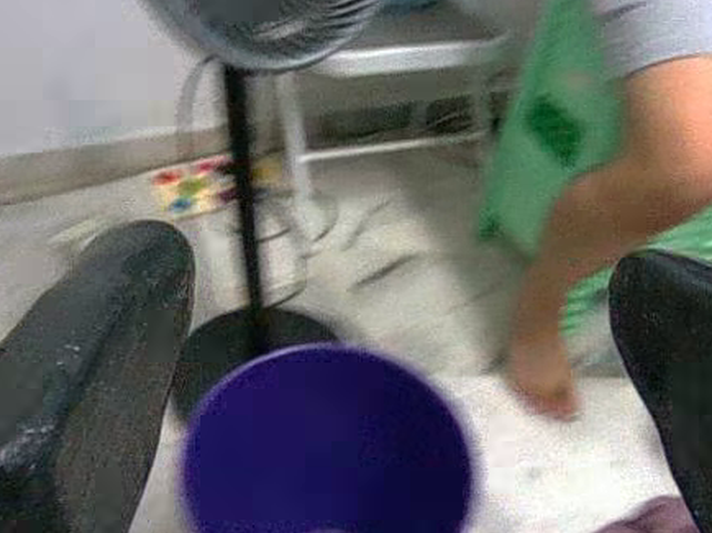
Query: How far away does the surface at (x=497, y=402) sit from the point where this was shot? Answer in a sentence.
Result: Seen from the camera, the surface at (x=497, y=402) lies at a depth of 104.0 cm.
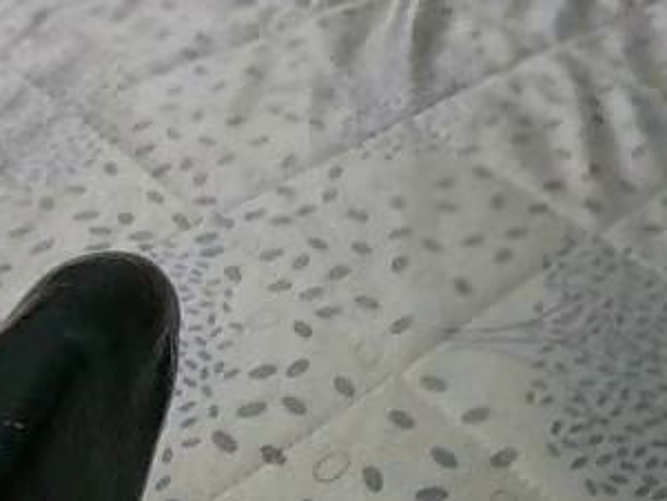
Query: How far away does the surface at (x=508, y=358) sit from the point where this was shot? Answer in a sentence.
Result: Seen from the camera, the surface at (x=508, y=358) lies at a depth of 27.9 cm.
